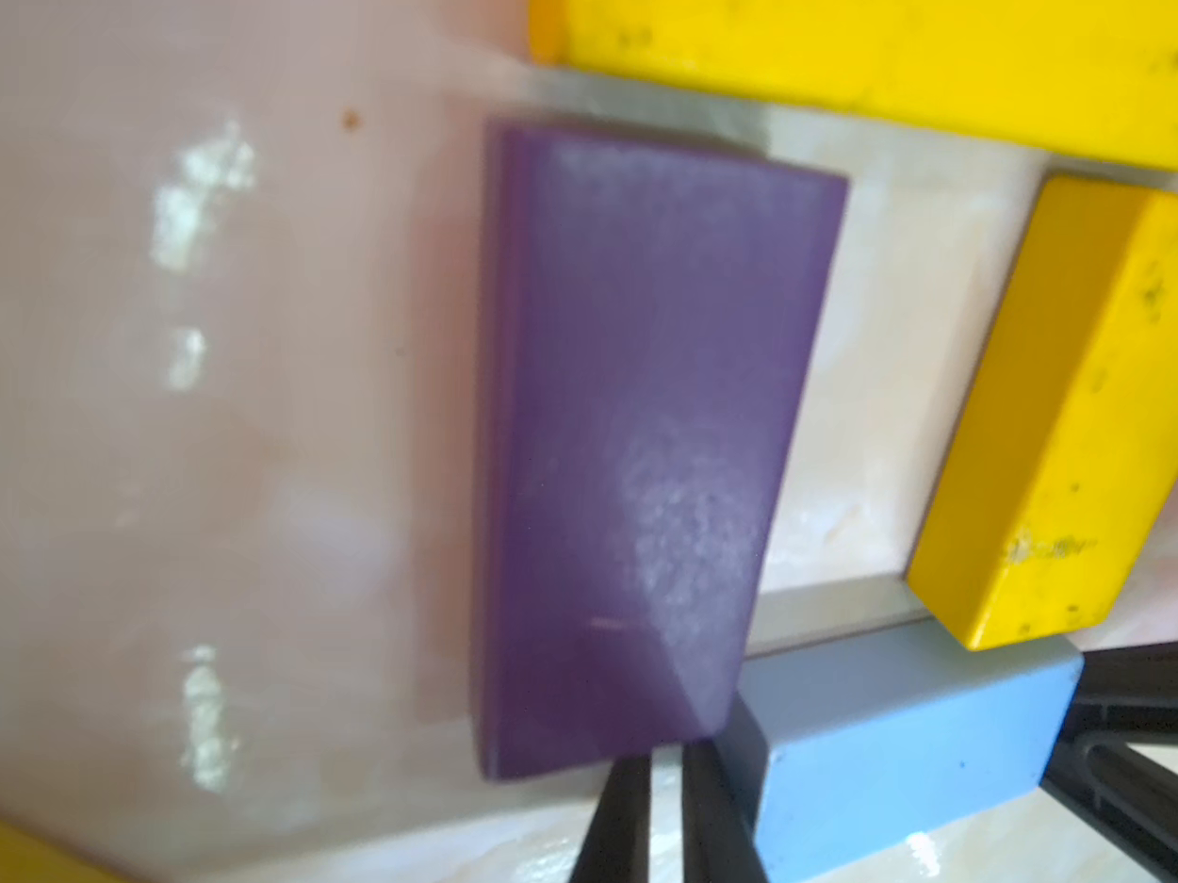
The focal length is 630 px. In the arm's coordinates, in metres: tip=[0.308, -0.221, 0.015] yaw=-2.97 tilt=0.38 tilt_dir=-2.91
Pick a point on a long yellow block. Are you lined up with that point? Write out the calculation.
Long yellow block: at (980, 1)
Spot straight below the gripper: (668, 755)
Offset right in the image ≈ 0.021 m
Offset up in the image ≈ 0.092 m
Image right, in the arm's axes = (cos(yaw), sin(yaw)) = (cos(-2.97), sin(-2.97)) = (-0.985, -0.171)
Image up, in the arm's axes = (-sin(yaw), cos(yaw)) = (0.171, -0.985)
Move = offset right × image right + offset up × image up = 0.021 × (-0.985, -0.171) + 0.092 × (0.171, -0.985) = (-0.005, -0.094) m
Goal = tip + move = (0.308, -0.221) + (-0.005, -0.094) = (0.303, -0.315) m
Distance to move = √((-0.005)² + (-0.094)²) = 0.094 m
Lined up (within 0.02 m)? 0.094 ≥ 0.02, so no
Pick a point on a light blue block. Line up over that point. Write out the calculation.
Light blue block: at (902, 738)
Spot straight below the gripper: (668, 755)
Offset right in the image ≈ 0.028 m
Offset up in the image ≈ 0.010 m
Image right, in the arm's axes = (cos(yaw), sin(yaw)) = (cos(-2.97), sin(-2.97)) = (-0.985, -0.171)
Image up, in the arm's axes = (-sin(yaw), cos(yaw)) = (0.171, -0.985)
Move = offset right × image right + offset up × image up = 0.028 × (-0.985, -0.171) + 0.010 × (0.171, -0.985) = (-0.026, -0.015) m
Goal = tip + move = (0.308, -0.221) + (-0.026, -0.015) = (0.282, -0.236) m
Distance to move = √((-0.026)² + (-0.015)²) = 0.030 m
Already lined up (within 0.02 m)? 0.030 ≥ 0.02, so no
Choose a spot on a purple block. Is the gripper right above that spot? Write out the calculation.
Purple block: at (629, 444)
Spot straight below the gripper: (668, 755)
Offset right in the image ≈ -0.009 m
Offset up in the image ≈ 0.060 m
Image right, in the arm's axes = (cos(yaw), sin(yaw)) = (cos(-2.97), sin(-2.97)) = (-0.985, -0.171)
Image up, in the arm's axes = (-sin(yaw), cos(yaw)) = (0.171, -0.985)
Move = offset right × image right + offset up × image up = -0.009 × (-0.985, -0.171) + 0.060 × (0.171, -0.985) = (0.019, -0.058) m
Goal = tip + move = (0.308, -0.221) + (0.019, -0.058) = (0.327, -0.279) m
Distance to move = √(0.019² + (-0.058)²) = 0.061 m
Lined up (within 0.02 m)? 0.061 ≥ 0.02, so no
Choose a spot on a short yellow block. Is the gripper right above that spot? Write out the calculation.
Short yellow block: at (1099, 404)
Spot straight below the gripper: (668, 755)
Offset right in the image ≈ 0.051 m
Offset up in the image ≈ 0.053 m
Image right, in the arm's axes = (cos(yaw), sin(yaw)) = (cos(-2.97), sin(-2.97)) = (-0.985, -0.171)
Image up, in the arm's axes = (-sin(yaw), cos(yaw)) = (0.171, -0.985)
Move = offset right × image right + offset up × image up = 0.051 × (-0.985, -0.171) + 0.053 × (0.171, -0.985) = (-0.041, -0.061) m
Goal = tip + move = (0.308, -0.221) + (-0.041, -0.061) = (0.267, -0.282) m
Distance to move = √((-0.041)² + (-0.061)²) = 0.073 m
Lined up (within 0.02 m)? 0.073 ≥ 0.02, so no
